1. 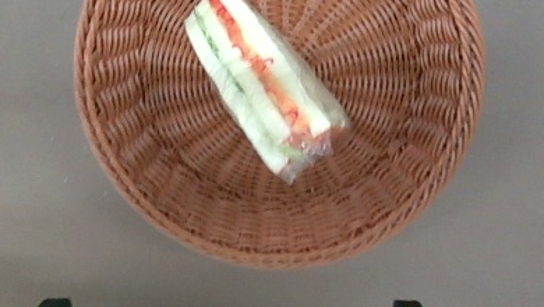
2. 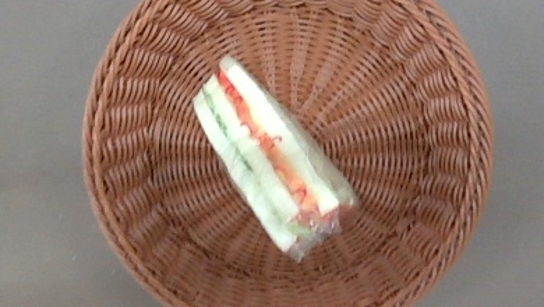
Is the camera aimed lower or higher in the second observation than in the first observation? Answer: Higher.
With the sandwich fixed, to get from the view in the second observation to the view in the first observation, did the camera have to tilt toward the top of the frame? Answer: No.
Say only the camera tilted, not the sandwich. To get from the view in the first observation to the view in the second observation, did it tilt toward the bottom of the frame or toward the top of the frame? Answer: Toward the top of the frame.
